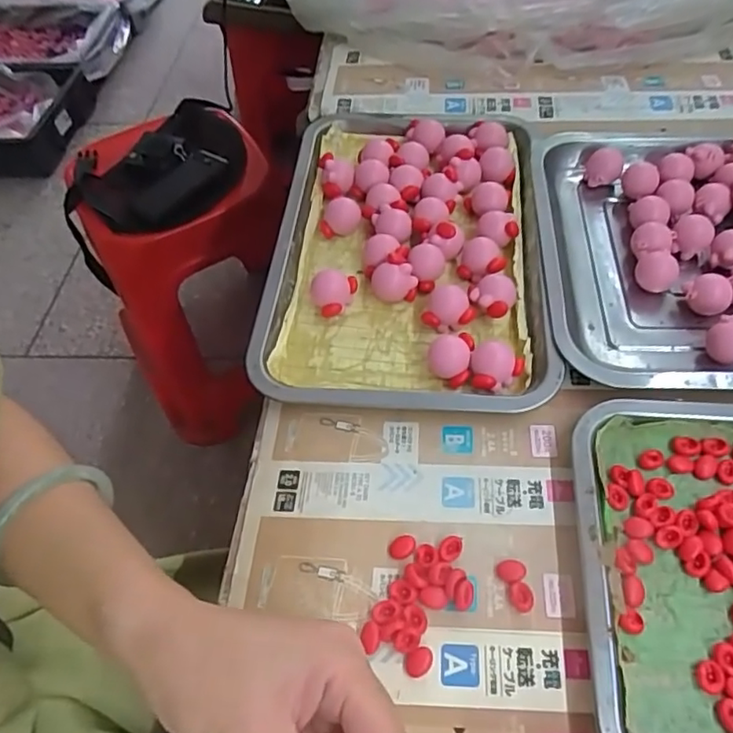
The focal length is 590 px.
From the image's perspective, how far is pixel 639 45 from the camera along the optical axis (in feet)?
1.870

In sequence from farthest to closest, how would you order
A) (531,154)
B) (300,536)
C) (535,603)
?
(531,154) → (300,536) → (535,603)

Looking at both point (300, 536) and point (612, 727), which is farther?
point (300, 536)

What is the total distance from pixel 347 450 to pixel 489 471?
0.300ft

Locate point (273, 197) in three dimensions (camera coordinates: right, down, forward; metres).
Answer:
(-0.140, -0.256, 0.906)

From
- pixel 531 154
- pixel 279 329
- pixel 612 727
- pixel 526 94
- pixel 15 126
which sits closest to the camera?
pixel 612 727

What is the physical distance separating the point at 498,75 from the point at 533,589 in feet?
1.600

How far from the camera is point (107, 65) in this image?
233.9 centimetres

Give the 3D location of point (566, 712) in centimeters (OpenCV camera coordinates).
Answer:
(10.0, 17.2, 28.5)

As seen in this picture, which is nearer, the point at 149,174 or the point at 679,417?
the point at 679,417

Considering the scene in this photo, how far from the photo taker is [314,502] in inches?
14.21

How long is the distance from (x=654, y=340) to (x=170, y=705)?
36.4cm

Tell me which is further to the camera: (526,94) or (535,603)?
(526,94)

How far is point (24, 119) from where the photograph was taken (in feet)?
6.699

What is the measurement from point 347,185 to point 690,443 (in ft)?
1.089

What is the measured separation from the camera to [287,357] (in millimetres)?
421

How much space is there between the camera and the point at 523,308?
0.429 metres

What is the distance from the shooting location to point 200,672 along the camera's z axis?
0.203m

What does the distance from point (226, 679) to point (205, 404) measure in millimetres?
1062

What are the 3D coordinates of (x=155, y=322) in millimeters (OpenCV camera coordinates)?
(-374, -78, 1078)

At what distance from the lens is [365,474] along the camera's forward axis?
1.214 feet

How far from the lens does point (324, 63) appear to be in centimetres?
64.6
